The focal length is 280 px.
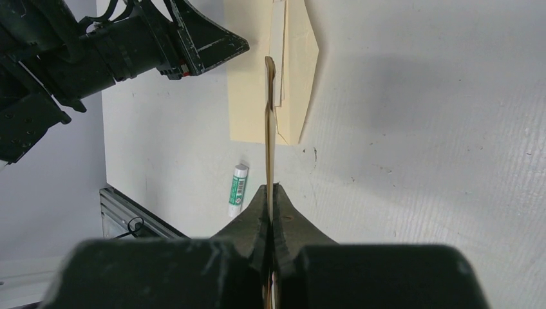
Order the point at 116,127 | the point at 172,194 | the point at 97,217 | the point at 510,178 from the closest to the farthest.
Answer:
1. the point at 510,178
2. the point at 172,194
3. the point at 116,127
4. the point at 97,217

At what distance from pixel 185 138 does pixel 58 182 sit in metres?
0.458

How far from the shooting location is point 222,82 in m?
0.429

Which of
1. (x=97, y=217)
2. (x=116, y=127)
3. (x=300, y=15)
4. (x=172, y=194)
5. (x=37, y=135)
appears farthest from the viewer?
(x=97, y=217)

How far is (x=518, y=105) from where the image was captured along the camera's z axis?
227mm

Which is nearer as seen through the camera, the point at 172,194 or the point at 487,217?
the point at 487,217

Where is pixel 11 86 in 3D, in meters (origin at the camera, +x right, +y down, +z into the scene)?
(-0.233, -0.063, 0.245)

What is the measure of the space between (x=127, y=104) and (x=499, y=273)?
685mm

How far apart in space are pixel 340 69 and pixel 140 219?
578mm

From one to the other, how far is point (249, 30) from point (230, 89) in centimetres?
8.8

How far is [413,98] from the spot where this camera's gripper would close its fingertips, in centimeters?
20.1

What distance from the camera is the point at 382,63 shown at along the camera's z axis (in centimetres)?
28.6

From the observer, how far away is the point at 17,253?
688mm

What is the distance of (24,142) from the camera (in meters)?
0.260

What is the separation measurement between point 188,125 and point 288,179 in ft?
0.733

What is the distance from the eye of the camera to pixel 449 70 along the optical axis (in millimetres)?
252

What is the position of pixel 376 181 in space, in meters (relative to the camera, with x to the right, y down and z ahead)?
(0.114, 0.027, 0.307)

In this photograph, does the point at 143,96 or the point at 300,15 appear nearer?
the point at 300,15

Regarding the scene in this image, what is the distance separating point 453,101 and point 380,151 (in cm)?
8.2

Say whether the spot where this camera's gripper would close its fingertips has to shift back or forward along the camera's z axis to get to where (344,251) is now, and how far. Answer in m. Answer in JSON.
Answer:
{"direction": "back", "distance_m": 0.117}

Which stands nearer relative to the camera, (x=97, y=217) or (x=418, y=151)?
(x=418, y=151)

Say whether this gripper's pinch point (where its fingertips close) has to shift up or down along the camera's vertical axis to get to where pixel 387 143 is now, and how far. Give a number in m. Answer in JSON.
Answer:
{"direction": "up", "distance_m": 0.032}

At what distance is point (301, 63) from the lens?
341mm

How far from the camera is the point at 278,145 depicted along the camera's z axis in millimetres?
381

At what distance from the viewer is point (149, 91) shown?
1.831ft

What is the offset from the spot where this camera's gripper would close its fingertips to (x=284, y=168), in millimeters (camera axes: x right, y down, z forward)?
(17, -2, 230)

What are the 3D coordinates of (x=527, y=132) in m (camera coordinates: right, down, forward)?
(0.208, -0.020, 0.226)
